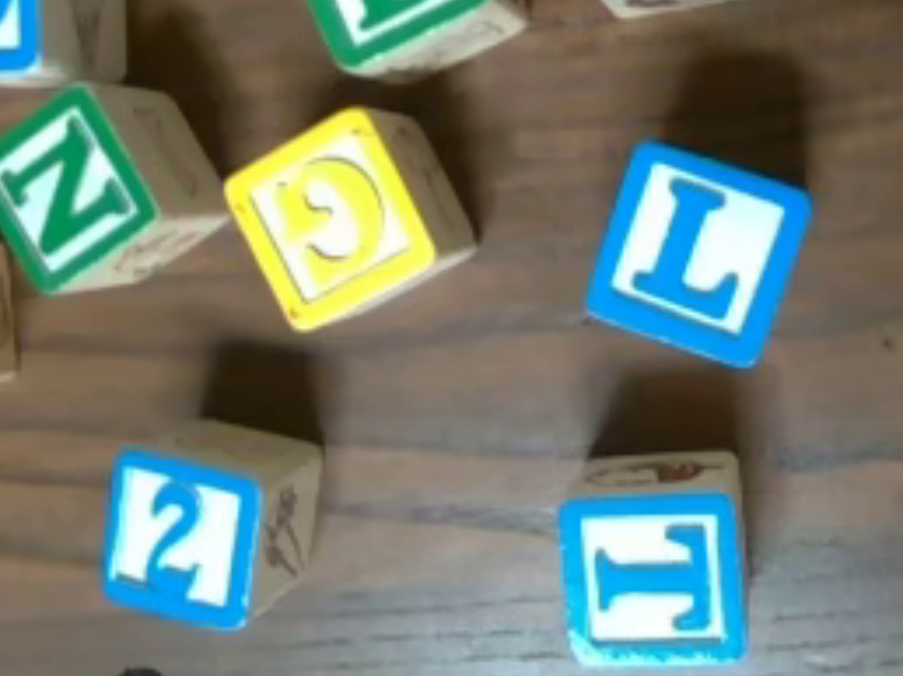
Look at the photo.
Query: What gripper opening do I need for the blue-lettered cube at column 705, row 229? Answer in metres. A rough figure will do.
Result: approx. 0.03 m
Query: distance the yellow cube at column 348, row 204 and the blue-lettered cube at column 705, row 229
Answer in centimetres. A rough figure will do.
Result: approx. 6 cm
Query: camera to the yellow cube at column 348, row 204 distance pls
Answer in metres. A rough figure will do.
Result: approx. 0.20 m
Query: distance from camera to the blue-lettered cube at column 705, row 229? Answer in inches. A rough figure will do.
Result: approx. 7 in
